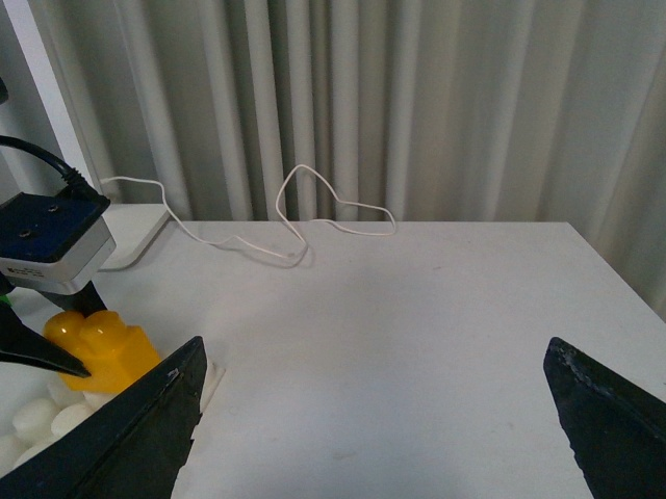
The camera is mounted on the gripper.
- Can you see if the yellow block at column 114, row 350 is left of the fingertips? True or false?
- true
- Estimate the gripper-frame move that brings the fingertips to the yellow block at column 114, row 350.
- 153 millimeters left, 122 millimeters down, 128 millimeters forward
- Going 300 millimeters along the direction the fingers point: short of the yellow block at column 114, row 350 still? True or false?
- false
